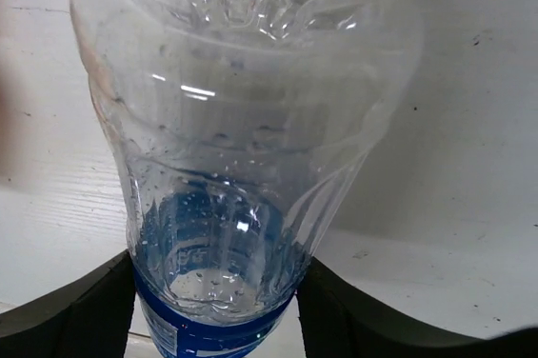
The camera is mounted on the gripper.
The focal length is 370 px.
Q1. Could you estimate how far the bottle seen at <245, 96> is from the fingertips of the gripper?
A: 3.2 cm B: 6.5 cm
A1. B

